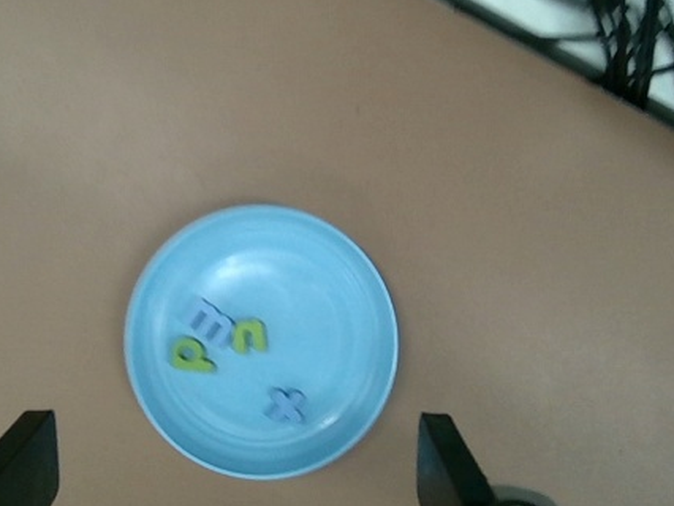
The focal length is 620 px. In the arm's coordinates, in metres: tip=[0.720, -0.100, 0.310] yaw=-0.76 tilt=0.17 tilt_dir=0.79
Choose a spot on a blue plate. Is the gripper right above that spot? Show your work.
Blue plate: pixel (261, 323)
Spot straight below the gripper: (262, 328)
Gap right in the picture ~ 0.001 m
Gap up in the picture ~ 0.004 m
Picture right, in the arm's axes = (cos(yaw), sin(yaw)) = (cos(-0.76), sin(-0.76)) = (0.725, -0.689)
Picture up, in the arm's axes = (-sin(yaw), cos(yaw)) = (0.689, 0.725)
Move = gap right * picture right + gap up * picture up = 0.001 * (0.725, -0.689) + 0.004 * (0.689, 0.725) = (0.003, 0.002) m
New position = tip + move = (0.720, -0.100) + (0.003, 0.002) = (0.723, -0.098) m
Distance to move = sqrt(0.003**2 + 0.002**2) = 0.004 m
Lined up (within 0.02 m)? 0.004 < 0.02, so yes
